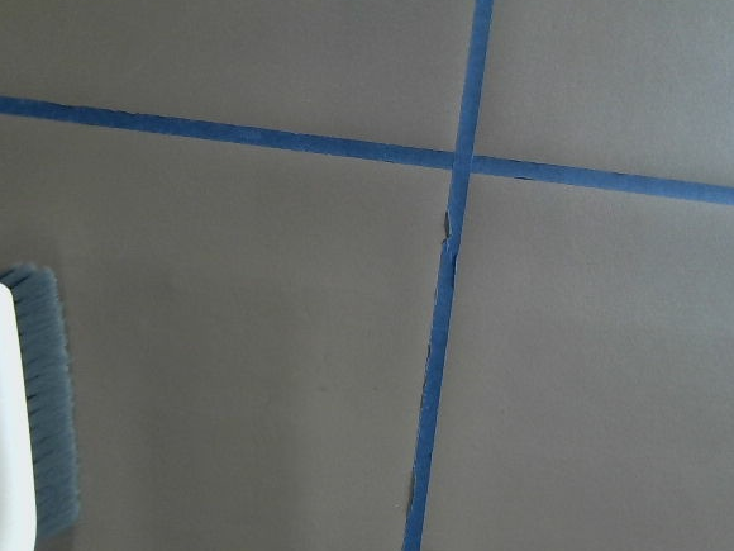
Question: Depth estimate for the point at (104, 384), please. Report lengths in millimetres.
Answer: Approximately 335 millimetres.

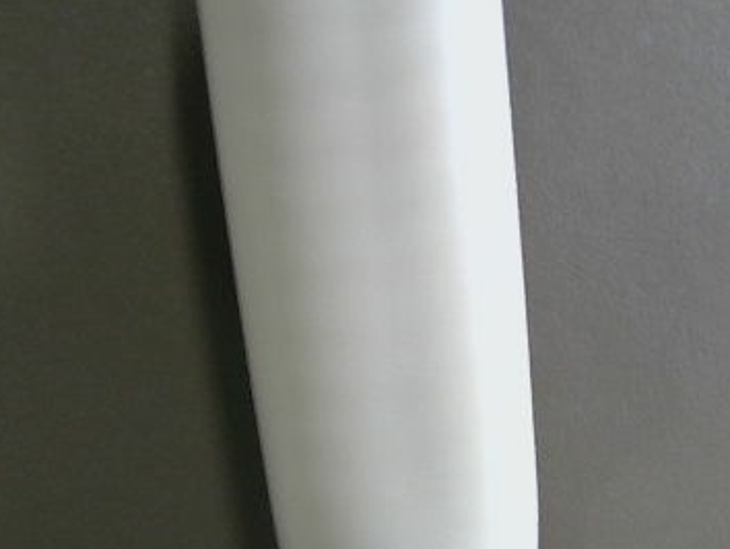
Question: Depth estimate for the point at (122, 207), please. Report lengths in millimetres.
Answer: Approximately 184 millimetres.

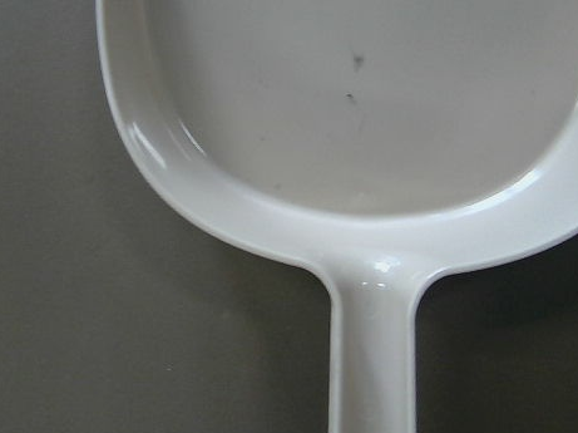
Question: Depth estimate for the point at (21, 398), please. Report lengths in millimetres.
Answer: Approximately 290 millimetres.

